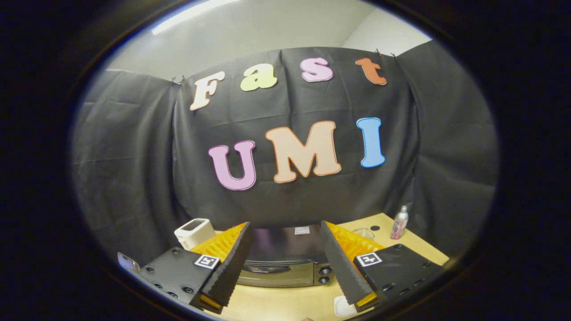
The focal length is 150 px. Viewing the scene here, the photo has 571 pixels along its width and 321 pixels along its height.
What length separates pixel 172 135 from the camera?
78.0 cm

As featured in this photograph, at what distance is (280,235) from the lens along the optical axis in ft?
1.429

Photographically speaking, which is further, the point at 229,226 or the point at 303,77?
the point at 229,226

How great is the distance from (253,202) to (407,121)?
1115 millimetres

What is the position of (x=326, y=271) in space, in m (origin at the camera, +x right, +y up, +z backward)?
(0.091, -0.295, -0.259)

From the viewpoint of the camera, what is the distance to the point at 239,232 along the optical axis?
4.56 inches

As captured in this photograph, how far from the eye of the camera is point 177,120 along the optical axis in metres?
0.769

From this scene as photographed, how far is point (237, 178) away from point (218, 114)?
1.508 ft

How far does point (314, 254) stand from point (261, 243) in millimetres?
173

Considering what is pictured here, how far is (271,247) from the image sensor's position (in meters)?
0.367

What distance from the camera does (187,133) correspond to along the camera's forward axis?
2.550 ft

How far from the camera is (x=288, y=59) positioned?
27.54 inches

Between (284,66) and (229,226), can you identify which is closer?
(284,66)

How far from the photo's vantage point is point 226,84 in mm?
744

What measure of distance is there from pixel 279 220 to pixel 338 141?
59.7cm

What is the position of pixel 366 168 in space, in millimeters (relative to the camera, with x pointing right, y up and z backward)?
(422, -12, -729)

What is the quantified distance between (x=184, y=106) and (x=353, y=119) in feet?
3.706

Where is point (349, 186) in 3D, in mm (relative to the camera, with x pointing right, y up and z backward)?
(328, -123, -744)

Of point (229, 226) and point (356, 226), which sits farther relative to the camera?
point (229, 226)

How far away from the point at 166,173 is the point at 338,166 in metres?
1.070

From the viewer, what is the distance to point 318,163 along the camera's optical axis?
0.730 metres
